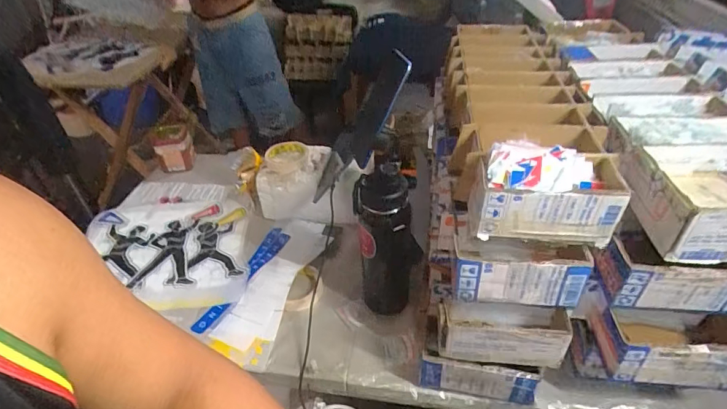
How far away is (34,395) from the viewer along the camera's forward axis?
7.77 inches

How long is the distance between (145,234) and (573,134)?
2.843ft

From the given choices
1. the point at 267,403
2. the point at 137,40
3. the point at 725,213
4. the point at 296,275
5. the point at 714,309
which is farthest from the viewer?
the point at 137,40

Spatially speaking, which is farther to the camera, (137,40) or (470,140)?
(137,40)

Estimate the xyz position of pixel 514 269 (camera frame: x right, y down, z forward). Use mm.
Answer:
(175, 75, 488)

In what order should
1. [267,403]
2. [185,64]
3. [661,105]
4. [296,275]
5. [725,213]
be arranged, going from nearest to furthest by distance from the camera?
[267,403] < [725,213] < [661,105] < [296,275] < [185,64]

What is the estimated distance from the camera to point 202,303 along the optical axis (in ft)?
2.51

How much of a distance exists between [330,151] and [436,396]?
0.58 meters

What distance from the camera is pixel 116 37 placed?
1.99 m

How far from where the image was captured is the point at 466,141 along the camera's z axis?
0.57 meters

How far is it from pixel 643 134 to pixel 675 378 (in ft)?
1.01

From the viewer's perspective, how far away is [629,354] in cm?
49.6

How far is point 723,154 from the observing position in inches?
20.81

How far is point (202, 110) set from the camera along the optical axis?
106.51 inches

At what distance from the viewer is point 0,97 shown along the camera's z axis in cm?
103.7

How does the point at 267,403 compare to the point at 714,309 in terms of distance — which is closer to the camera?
the point at 267,403

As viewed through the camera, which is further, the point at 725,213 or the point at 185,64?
the point at 185,64

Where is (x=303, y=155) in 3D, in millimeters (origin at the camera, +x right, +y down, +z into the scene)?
(-134, -110, 934)

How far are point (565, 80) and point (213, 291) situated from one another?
0.72m

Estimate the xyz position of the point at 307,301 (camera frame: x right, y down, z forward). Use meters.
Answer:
(-0.099, 0.170, 0.741)

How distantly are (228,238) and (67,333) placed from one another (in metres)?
0.68

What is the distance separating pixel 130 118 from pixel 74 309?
1.98 m

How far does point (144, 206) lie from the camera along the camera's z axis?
1.02 meters
